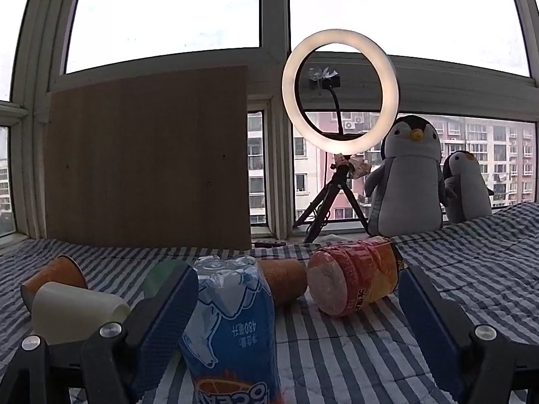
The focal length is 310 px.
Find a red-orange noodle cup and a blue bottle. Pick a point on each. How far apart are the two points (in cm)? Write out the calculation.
Red-orange noodle cup: at (354, 283), depth ≈ 31.3 cm
Blue bottle: at (232, 343), depth ≈ 15.1 cm
Offset in the image plane ≈ 9.9 cm
Depth offset = 31.3 − 15.1 = 16.2 cm
Total distance = √(offset in the image plane² + depth offset²) = √(9.9² + 16.2²) = 19.0 cm
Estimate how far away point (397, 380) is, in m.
0.21
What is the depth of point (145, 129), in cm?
62.5
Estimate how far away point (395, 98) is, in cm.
51.6
